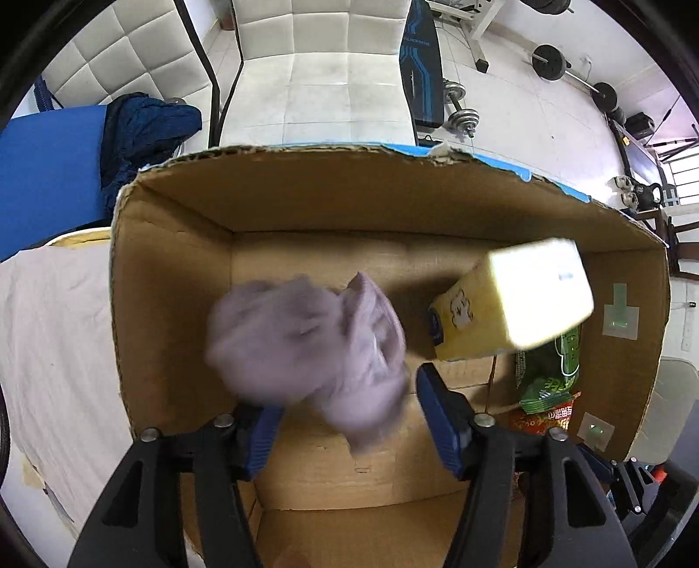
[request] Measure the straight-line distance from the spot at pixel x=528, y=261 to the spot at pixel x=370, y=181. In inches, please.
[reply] roughly 2.7 in
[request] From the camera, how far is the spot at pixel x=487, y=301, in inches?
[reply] roughly 3.8 in
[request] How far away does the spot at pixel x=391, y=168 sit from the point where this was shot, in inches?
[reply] roughly 3.0 in
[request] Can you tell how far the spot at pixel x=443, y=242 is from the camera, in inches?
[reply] roughly 7.0 in
